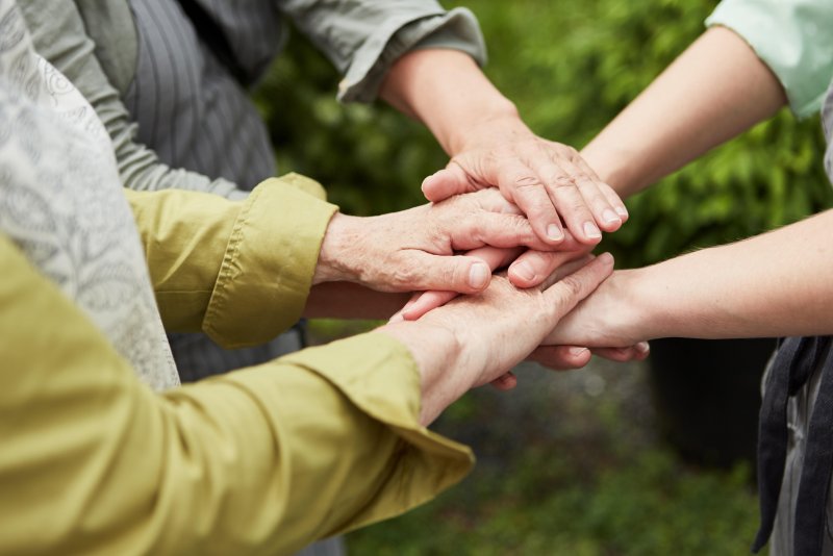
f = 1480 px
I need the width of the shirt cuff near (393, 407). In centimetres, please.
12.0 centimetres
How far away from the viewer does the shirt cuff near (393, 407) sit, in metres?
0.961 metres
